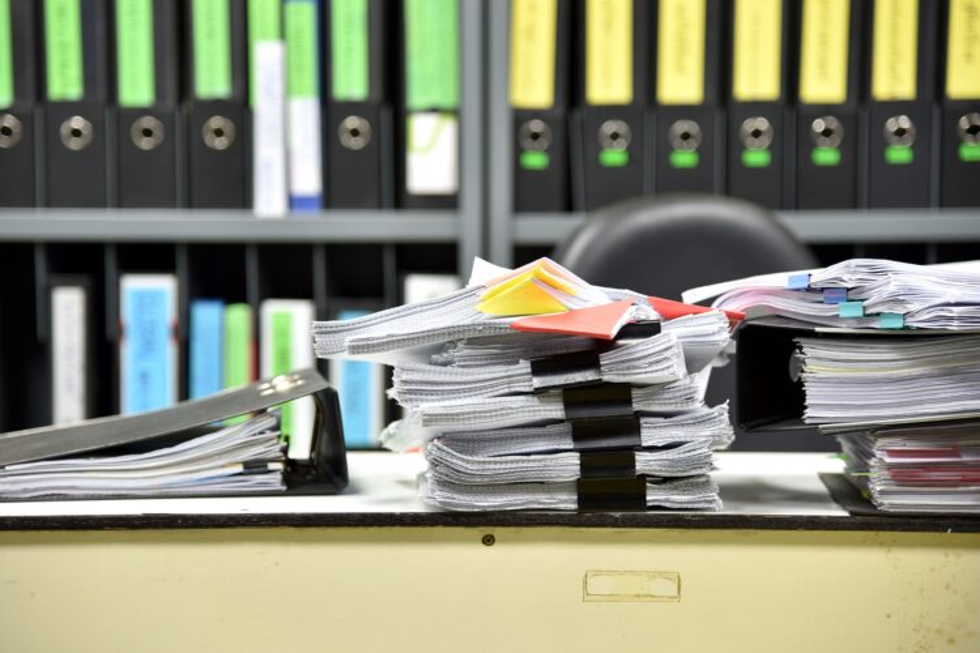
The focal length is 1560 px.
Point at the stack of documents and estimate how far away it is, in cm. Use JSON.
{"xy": [549, 392], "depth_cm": 111.4}
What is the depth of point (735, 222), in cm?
161.5
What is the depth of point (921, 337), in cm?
111.8
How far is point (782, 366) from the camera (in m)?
1.190
